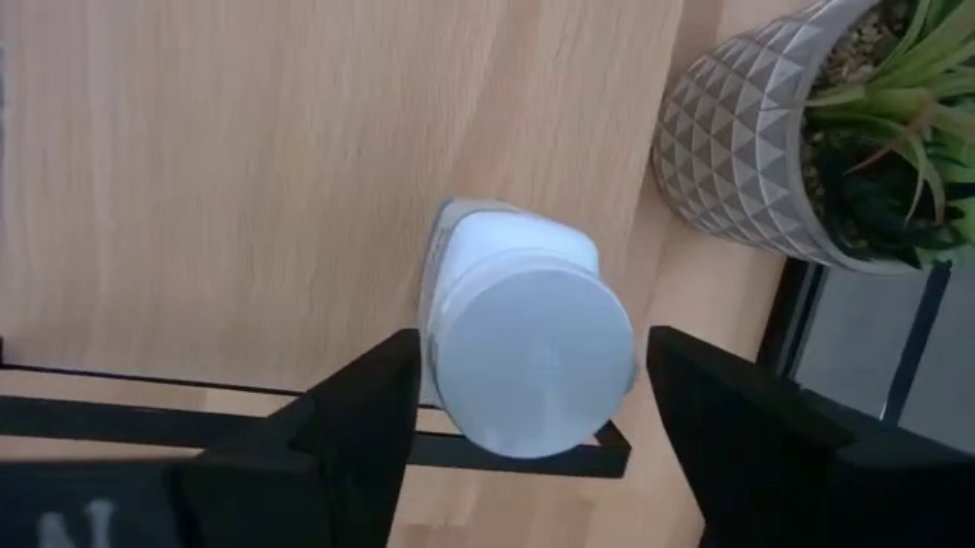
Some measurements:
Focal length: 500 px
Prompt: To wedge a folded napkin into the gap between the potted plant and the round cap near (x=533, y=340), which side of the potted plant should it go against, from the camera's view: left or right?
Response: left

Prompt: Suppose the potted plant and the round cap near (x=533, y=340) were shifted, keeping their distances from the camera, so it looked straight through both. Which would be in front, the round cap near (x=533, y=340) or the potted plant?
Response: the round cap

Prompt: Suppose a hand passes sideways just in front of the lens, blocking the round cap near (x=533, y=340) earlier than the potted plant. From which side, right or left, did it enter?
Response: left

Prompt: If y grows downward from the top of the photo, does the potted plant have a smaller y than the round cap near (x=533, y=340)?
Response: yes

